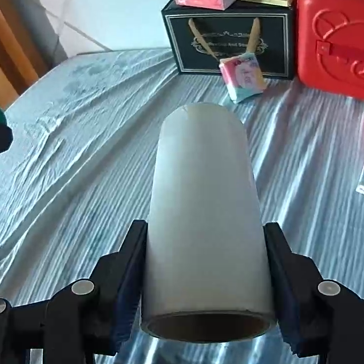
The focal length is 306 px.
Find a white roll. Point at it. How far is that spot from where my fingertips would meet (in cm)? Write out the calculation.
Where the fingertips would meet: pixel (209, 233), depth ~ 12.9 cm
White roll: pixel (205, 208), depth ~ 10.1 cm
Ahead = object depth - fingertip depth = 10.1 - 12.9 = -2.8 cm
Right of the fingertips ~ -0.1 cm
Down from the fingertips ~ -1.7 cm
Total distance = sqrt(ahead**2 + right**2 + down**2) = sqrt((-2.8)**2 + (-0.1)**2 + (-1.7)**2) = 3.3 cm
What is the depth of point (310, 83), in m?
0.60
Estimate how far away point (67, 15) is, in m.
0.84
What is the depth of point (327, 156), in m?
0.52
